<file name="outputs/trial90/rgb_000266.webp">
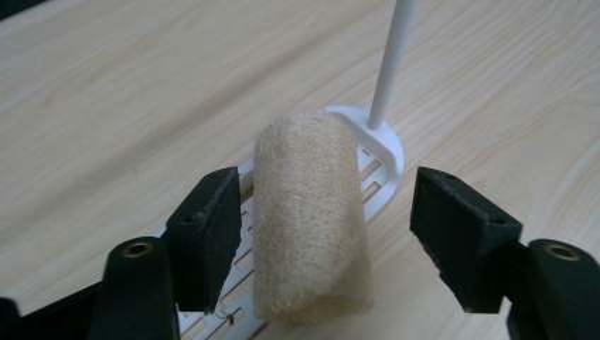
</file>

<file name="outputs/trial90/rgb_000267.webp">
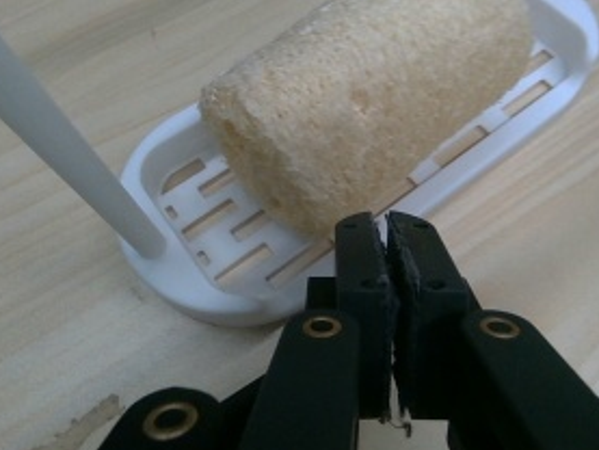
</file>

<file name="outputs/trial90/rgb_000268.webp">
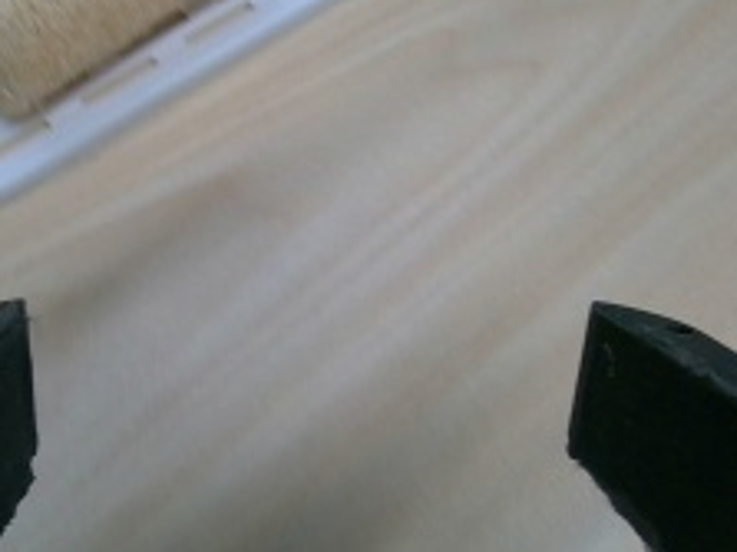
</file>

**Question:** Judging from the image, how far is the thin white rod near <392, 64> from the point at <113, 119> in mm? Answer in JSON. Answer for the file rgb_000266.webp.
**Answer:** {"answer_mm": 175}

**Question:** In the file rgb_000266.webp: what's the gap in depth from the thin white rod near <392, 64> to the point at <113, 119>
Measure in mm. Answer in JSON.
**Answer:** {"answer_mm": 69}

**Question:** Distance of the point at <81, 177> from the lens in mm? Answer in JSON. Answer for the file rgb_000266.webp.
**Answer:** {"answer_mm": 180}

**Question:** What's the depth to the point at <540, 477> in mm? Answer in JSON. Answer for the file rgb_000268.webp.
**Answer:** {"answer_mm": 145}

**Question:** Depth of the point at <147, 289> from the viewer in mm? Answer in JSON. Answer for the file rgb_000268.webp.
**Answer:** {"answer_mm": 146}

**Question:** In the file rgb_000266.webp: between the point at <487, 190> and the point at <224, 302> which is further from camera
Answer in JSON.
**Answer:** {"answer": "point at <487, 190>"}

